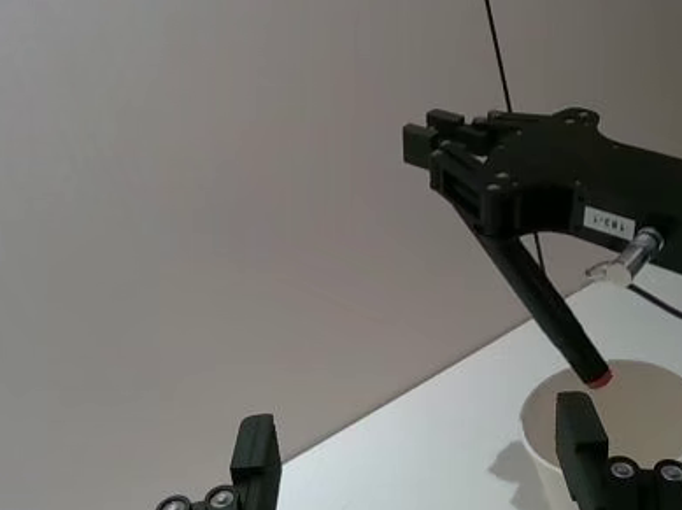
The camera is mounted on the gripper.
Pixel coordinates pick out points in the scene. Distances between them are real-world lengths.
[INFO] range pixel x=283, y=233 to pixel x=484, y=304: 200 millimetres
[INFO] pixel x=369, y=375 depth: 568 millimetres
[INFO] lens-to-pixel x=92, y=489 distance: 496 millimetres
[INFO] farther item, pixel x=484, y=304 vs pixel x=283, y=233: pixel x=484, y=304
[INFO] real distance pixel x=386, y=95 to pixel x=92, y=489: 344 millimetres
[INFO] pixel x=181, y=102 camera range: 449 millimetres
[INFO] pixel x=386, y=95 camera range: 506 millimetres
